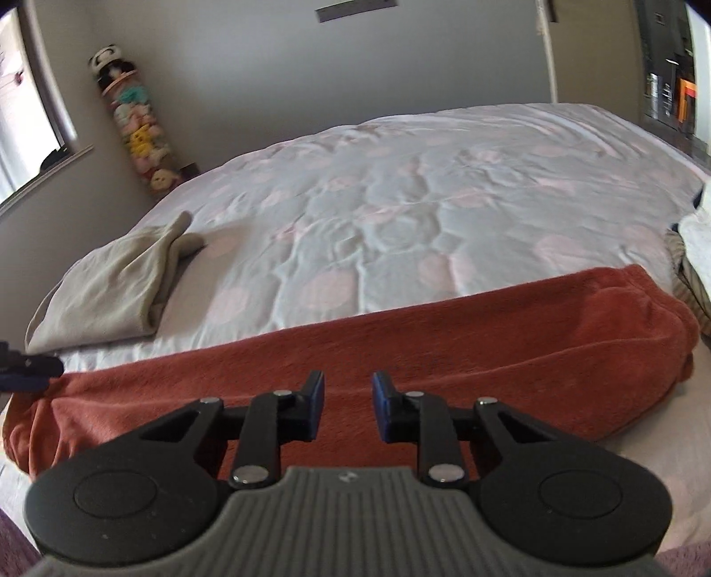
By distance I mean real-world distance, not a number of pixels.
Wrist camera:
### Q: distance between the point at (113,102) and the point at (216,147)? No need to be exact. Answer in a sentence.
The distance of the point at (113,102) from the point at (216,147) is about 81cm.

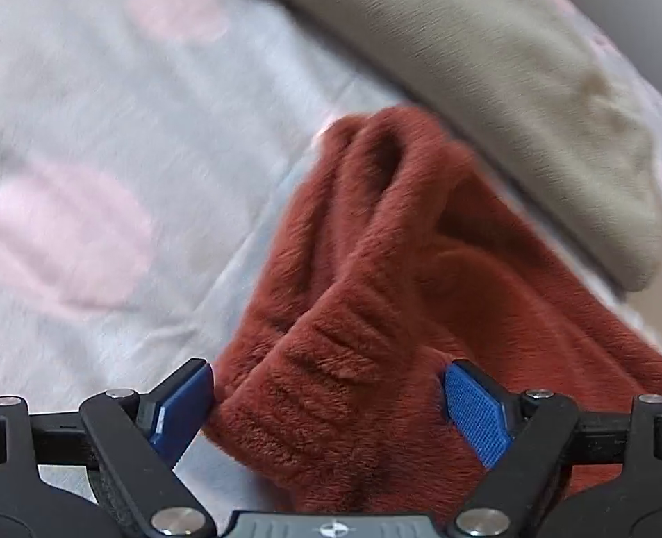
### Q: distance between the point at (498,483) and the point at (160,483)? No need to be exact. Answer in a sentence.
The distance of the point at (498,483) from the point at (160,483) is about 5cm.

